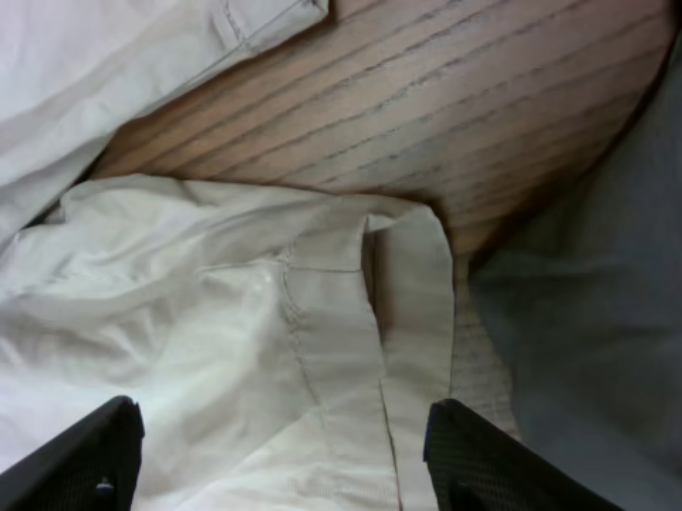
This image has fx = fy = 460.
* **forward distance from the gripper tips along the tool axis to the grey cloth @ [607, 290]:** 0.046 m
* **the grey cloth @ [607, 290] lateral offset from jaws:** 0.095 m to the right
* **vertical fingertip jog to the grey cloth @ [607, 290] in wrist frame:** 0.006 m up
